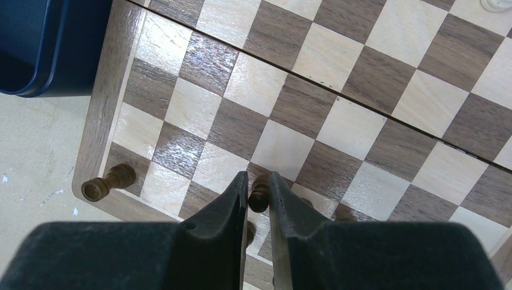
jaw tip to the dark blue tray at pixel (x=52, y=29) distance (cm): 13.2
